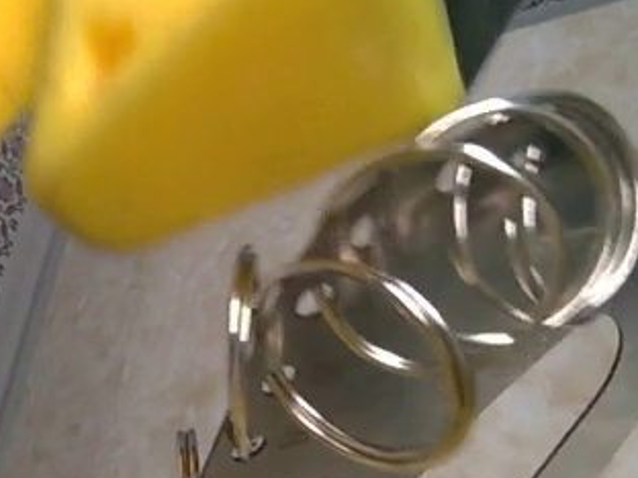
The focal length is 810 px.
Query: distance camera the spot at pixel column 442, row 109
Result: 3.0 inches
Query: Farther one, the spot at pixel column 575, row 358 or the spot at pixel column 68, row 266?
Result: The spot at pixel column 68, row 266
Query: How far does the spot at pixel column 598, row 356 lie from the point of view of this shot?
Result: 22.7 inches
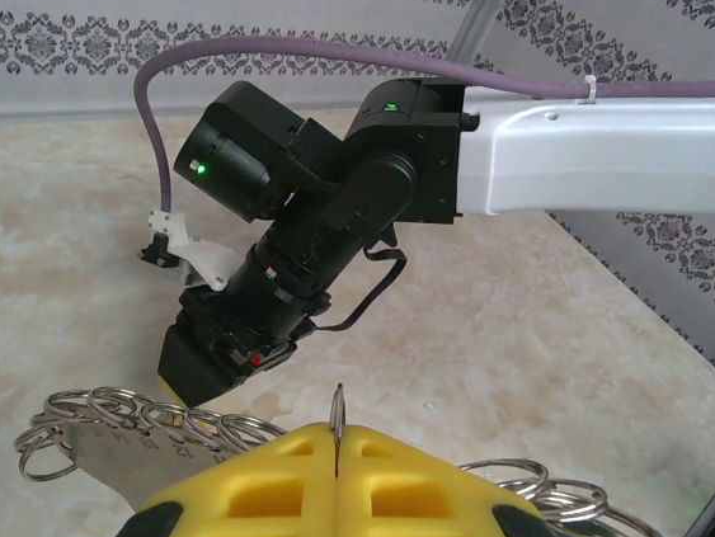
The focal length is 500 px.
Query: distance camera the spot at pixel column 6, row 126
Result: 21.0 inches
Query: Farther one, the spot at pixel column 653, row 178 or the spot at pixel column 36, row 33?
Result: The spot at pixel column 36, row 33
Query: How far does the spot at pixel column 136, row 69 lie from the point of view of this shot?
Result: 24.5 inches
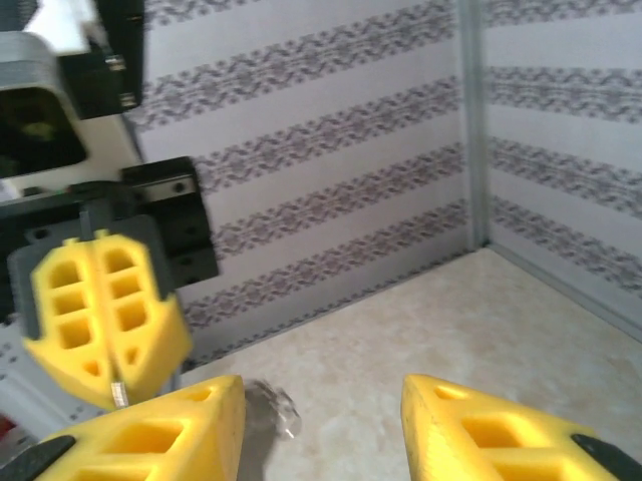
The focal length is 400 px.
Query: distance camera the spot at pixel column 146, row 394
Result: 5.6 inches
Query: Farther one, the spot at pixel column 397, row 425 or the spot at pixel column 239, row 153?
Result: The spot at pixel column 239, row 153
Query: How far does the spot at pixel column 545, row 19 lie from the point of view of this shot?
Result: 23.3 inches
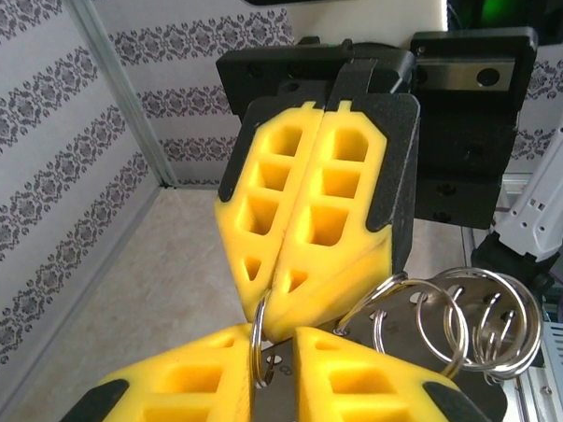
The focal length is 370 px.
Query: distance camera the keys located at column 428, row 311
Result: 3.8 inches
Query: Farther one, the spot at pixel column 50, row 386 or the spot at pixel column 192, row 354?
Result: The spot at pixel column 50, row 386
Query: How far does the spot at pixel column 335, row 210 lie from the point of view of this shot?
Result: 3.7 inches
